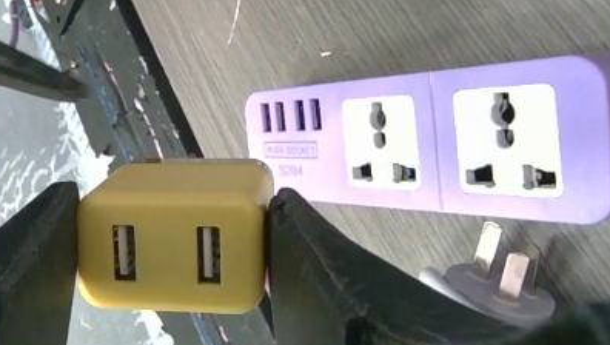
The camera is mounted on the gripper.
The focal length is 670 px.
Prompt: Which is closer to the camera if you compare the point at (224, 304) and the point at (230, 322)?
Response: The point at (224, 304)

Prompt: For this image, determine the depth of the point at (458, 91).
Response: 0.227 metres

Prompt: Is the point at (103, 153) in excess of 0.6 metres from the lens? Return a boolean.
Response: False

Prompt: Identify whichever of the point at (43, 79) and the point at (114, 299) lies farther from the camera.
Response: The point at (43, 79)

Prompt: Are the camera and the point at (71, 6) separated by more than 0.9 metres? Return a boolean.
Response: False

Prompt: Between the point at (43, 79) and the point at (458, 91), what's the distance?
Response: 0.132 metres

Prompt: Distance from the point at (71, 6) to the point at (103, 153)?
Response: 0.115 metres

